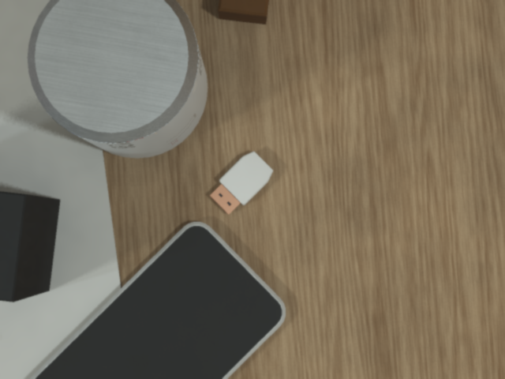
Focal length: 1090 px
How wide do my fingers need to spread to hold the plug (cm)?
1.9cm.

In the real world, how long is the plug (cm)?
3.3cm.

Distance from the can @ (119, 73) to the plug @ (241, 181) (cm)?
12.2cm.

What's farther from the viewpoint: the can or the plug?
The plug.

